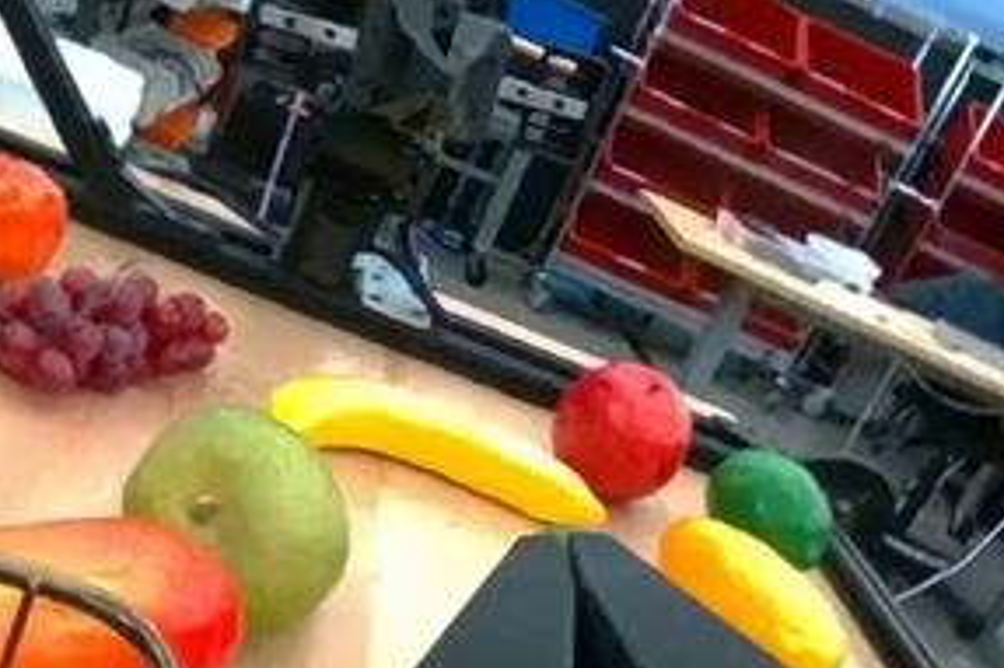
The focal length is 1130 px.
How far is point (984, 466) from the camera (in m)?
3.26
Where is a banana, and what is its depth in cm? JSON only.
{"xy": [355, 414], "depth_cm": 56.7}
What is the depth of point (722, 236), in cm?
288.2
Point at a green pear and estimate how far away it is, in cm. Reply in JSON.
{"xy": [229, 480], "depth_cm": 37.3}
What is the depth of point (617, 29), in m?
4.45
